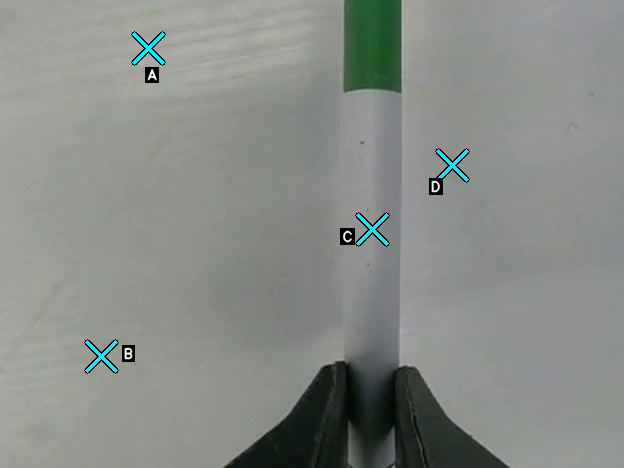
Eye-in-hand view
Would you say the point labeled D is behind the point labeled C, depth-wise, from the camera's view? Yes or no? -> yes
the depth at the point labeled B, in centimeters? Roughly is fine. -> 20 centimetres
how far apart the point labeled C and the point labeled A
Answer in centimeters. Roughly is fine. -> 9 centimetres
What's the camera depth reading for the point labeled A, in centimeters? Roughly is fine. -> 19 centimetres
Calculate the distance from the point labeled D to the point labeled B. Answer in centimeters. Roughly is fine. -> 13 centimetres
